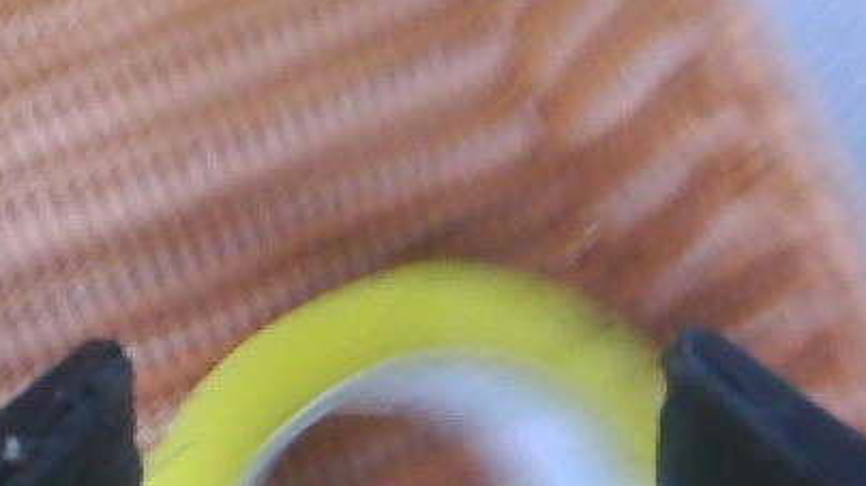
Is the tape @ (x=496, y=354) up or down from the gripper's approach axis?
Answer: down
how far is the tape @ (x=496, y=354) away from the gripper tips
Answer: 4.1 inches
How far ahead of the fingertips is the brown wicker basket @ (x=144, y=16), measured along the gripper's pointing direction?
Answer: 7.1 inches
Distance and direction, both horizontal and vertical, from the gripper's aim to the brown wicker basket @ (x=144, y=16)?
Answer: left 2.5 inches, up 0.4 inches
